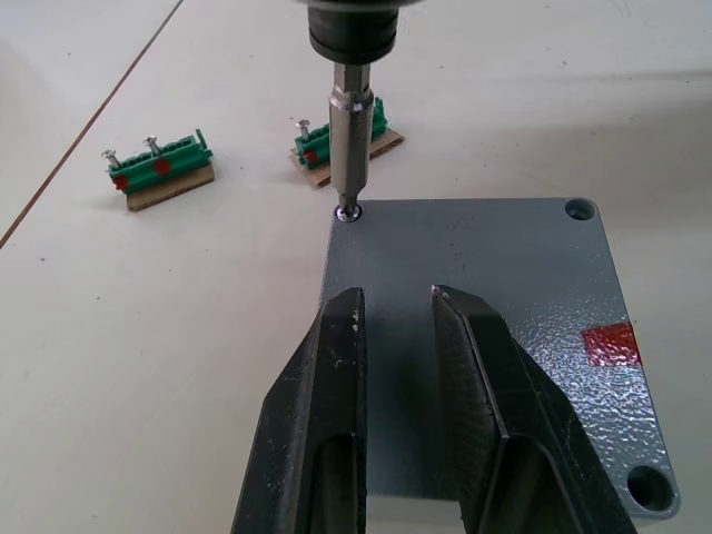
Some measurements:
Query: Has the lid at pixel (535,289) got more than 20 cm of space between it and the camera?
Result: No
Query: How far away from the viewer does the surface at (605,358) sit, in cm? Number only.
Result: 9.6
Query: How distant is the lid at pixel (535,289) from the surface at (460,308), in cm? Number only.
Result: 3.1
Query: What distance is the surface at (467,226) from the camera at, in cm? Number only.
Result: 11.7
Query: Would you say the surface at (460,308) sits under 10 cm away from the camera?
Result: Yes
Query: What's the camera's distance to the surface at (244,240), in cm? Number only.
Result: 19.9
